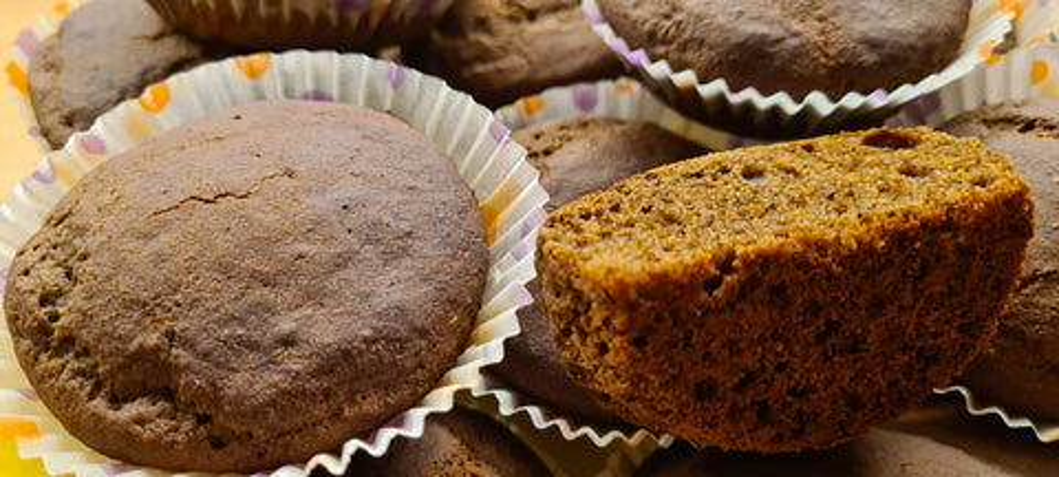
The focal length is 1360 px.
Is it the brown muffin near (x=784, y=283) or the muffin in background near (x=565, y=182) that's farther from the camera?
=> muffin in background
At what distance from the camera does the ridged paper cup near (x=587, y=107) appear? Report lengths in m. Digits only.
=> 0.232
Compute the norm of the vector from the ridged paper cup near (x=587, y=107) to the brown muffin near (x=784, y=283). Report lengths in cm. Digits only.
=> 7.8
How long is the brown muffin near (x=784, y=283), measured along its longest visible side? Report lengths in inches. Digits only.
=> 2.3
